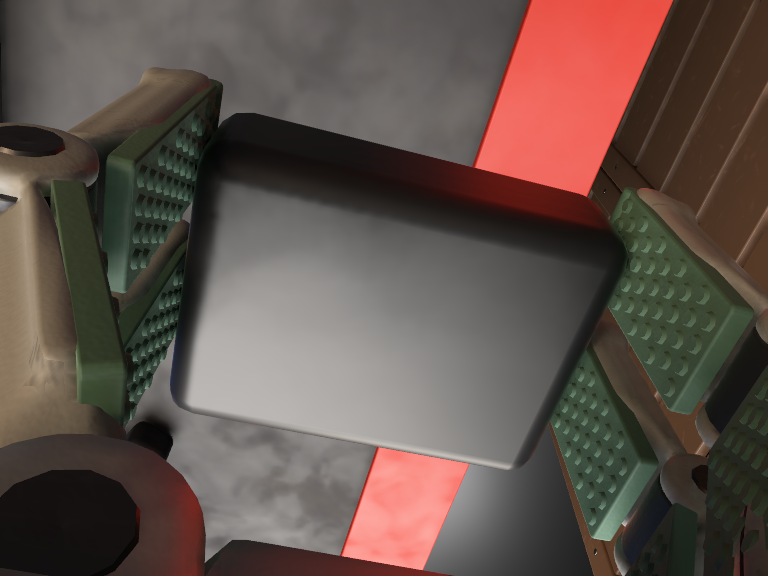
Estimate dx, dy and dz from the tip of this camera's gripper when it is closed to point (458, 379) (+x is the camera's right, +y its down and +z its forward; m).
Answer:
(0.012, 0.020, 0.002)

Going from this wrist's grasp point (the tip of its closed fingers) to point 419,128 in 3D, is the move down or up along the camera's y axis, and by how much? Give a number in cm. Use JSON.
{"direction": "up", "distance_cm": 6.3}

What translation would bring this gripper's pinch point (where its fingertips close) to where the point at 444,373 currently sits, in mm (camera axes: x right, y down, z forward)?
(9, 19, 1)

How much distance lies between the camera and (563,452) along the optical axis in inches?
5.24

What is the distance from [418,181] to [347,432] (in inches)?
2.14

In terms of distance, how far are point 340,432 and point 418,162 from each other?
0.187ft

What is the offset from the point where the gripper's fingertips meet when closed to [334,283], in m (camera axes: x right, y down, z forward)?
(-0.012, 0.001, -0.009)

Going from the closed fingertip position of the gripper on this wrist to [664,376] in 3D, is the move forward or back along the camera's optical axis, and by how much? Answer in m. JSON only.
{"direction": "back", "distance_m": 0.023}

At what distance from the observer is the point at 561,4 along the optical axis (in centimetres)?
24.3

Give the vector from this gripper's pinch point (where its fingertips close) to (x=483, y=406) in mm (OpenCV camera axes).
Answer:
(17, 26, 6)

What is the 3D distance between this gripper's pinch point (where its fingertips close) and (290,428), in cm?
3.9

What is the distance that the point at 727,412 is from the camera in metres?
0.095

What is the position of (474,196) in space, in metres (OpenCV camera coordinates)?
(0.016, -0.016, 0.118)

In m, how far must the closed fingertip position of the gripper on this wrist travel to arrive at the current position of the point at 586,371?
0.042

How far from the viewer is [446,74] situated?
10.36 inches

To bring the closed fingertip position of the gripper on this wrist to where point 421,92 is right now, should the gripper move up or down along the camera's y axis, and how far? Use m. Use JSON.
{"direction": "up", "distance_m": 0.076}

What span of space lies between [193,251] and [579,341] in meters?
0.074

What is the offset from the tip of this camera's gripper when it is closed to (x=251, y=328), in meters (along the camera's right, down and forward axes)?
(-0.028, 0.010, -0.005)

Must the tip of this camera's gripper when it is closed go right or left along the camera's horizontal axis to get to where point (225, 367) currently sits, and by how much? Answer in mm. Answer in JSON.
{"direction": "left", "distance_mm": 33}

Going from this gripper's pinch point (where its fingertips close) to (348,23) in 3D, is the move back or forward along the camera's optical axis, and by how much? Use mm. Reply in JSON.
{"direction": "forward", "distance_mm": 125}
